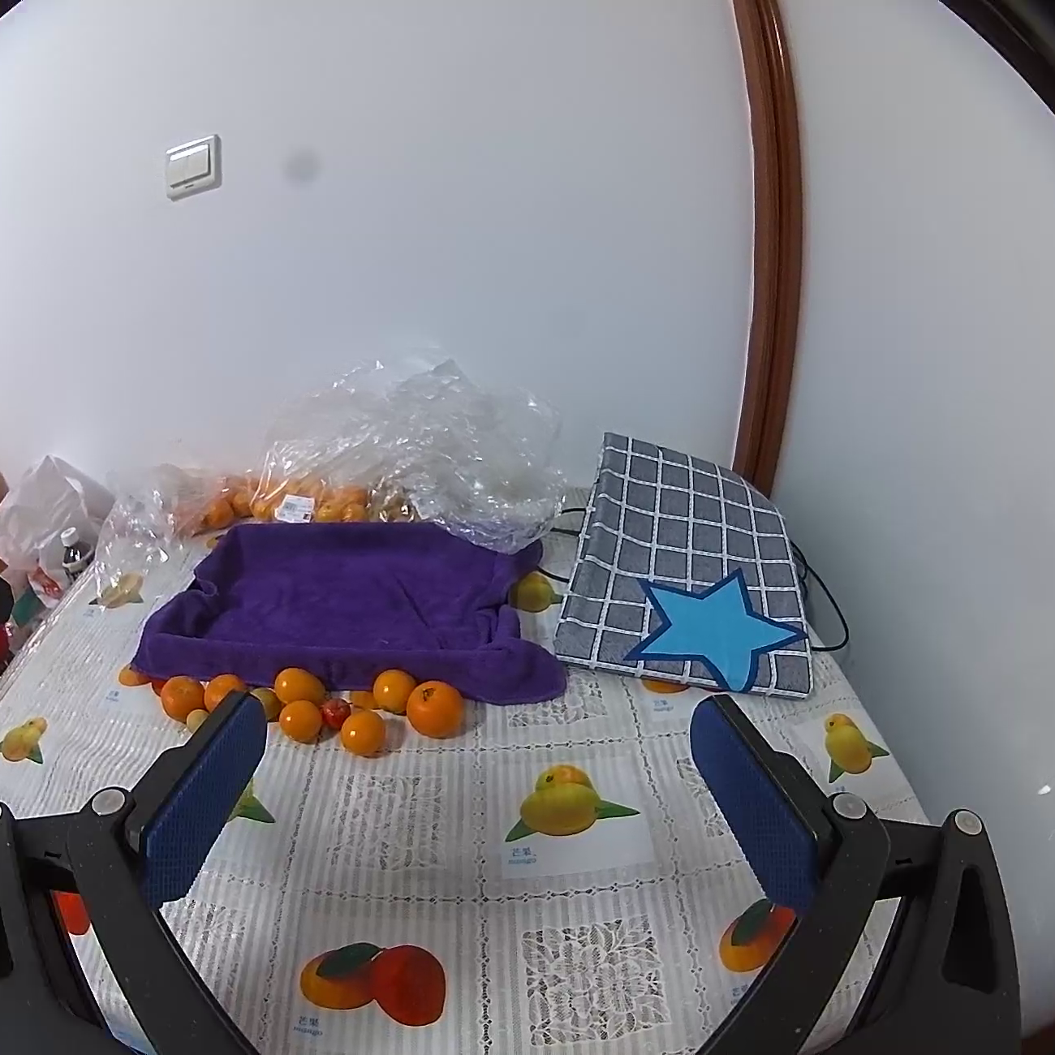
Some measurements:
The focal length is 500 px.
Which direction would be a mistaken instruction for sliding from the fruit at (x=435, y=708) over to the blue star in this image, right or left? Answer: Left
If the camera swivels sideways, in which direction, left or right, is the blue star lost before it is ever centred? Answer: Left
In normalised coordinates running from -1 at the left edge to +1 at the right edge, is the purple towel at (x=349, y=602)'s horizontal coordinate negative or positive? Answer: Negative
